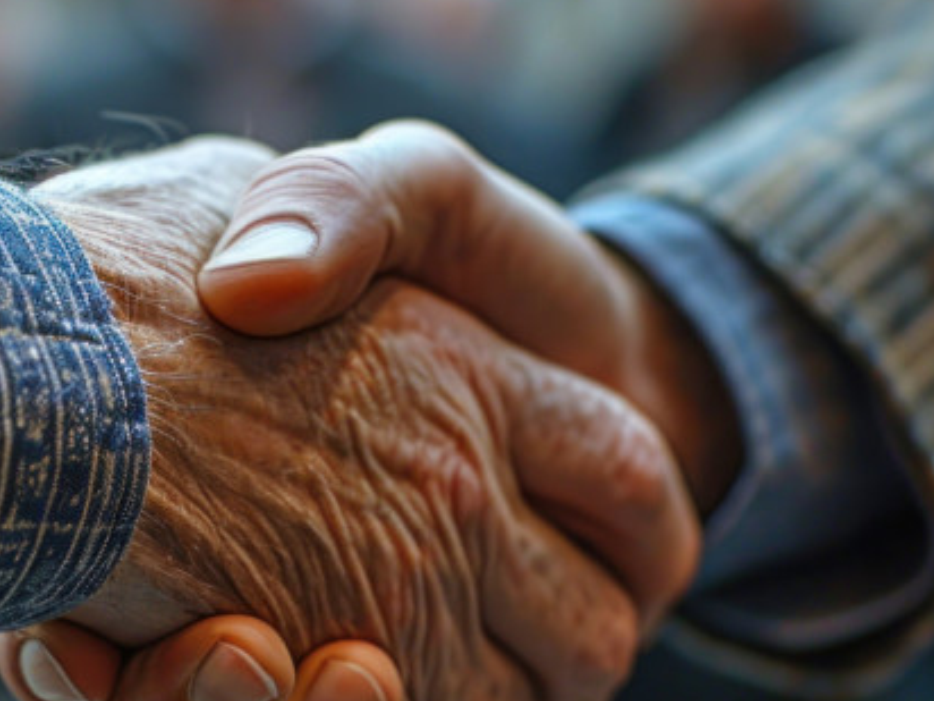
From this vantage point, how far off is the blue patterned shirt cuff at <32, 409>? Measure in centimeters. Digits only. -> 32.0
